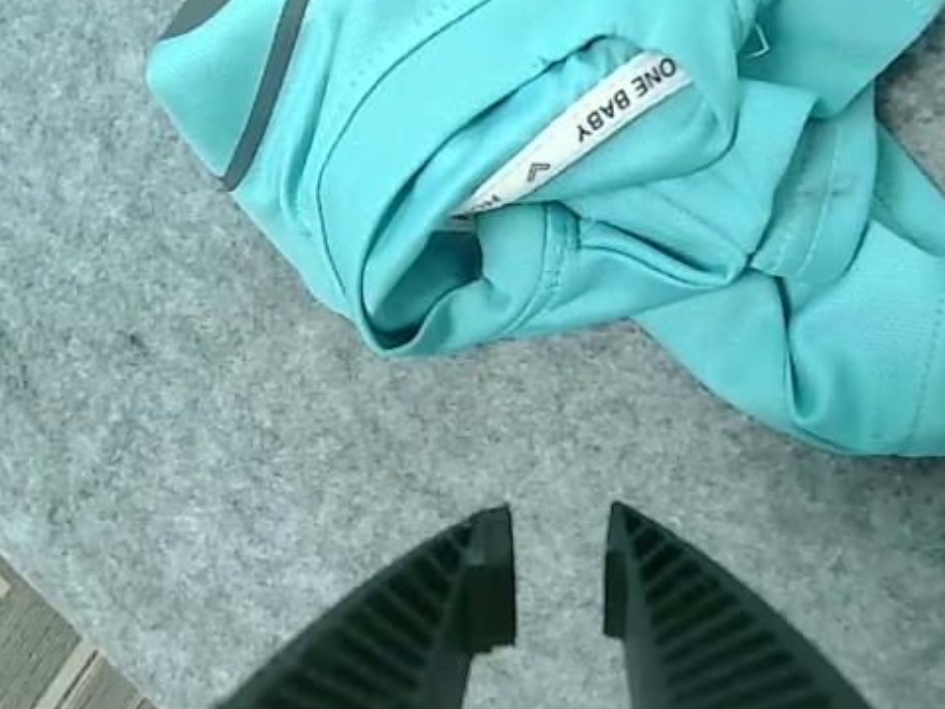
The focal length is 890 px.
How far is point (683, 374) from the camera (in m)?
0.22
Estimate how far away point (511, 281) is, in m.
0.21
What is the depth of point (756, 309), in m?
0.20
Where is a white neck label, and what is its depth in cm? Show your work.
Pixel: (648, 79)
Endpoints: (452, 215), (674, 61)
Size in pixels = √((674 − 452)² + (215 − 61)²) = 270 px
Actual size ≈ 5.3 cm
Distance = focal length × actual size / size in pixels = 890 × 5.3 / 270 = 17.5 cm
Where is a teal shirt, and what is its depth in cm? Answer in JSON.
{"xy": [358, 60], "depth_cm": 18.4}
